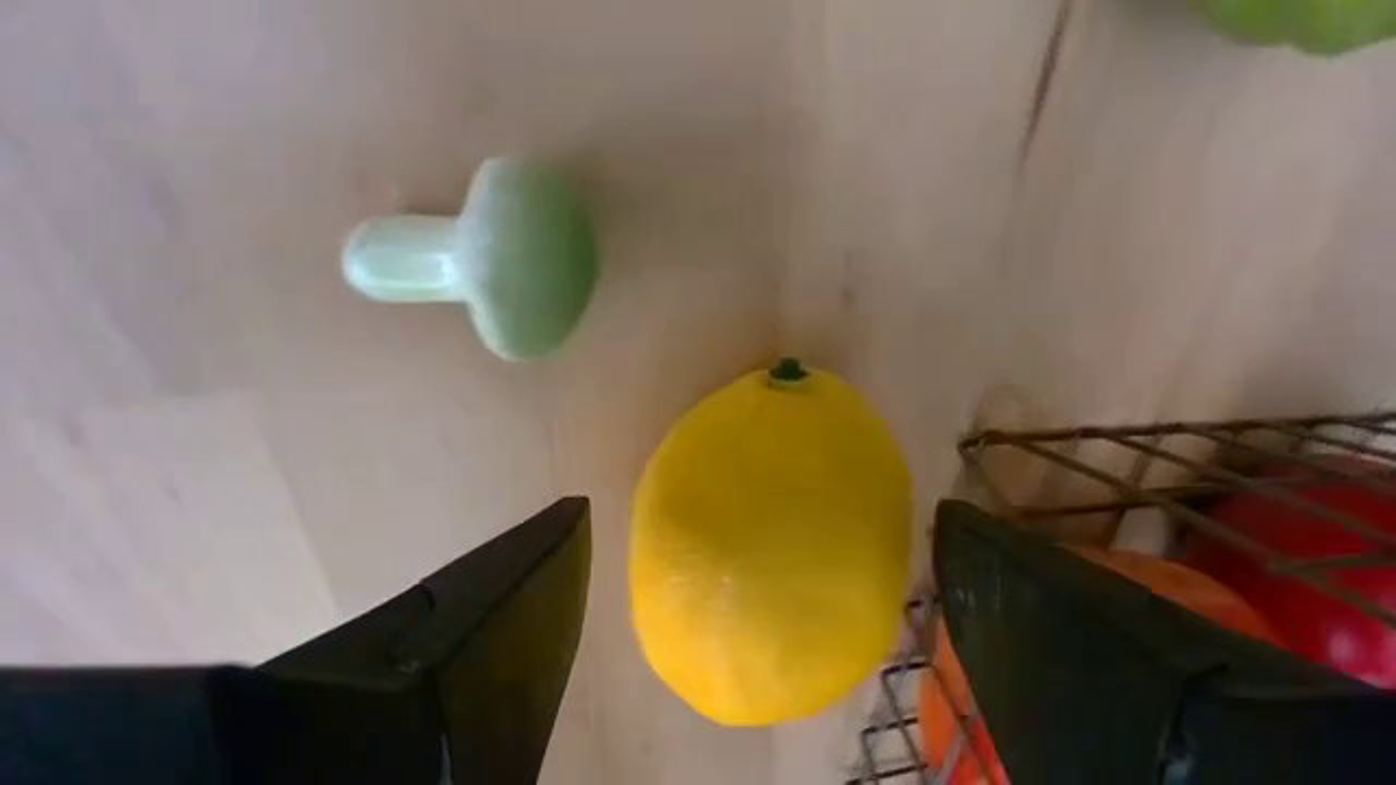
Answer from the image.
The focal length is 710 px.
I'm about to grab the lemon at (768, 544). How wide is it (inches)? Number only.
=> 1.9
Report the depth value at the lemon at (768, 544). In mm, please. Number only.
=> 113
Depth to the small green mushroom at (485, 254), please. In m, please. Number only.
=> 0.101
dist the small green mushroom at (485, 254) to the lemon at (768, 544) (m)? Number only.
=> 0.062
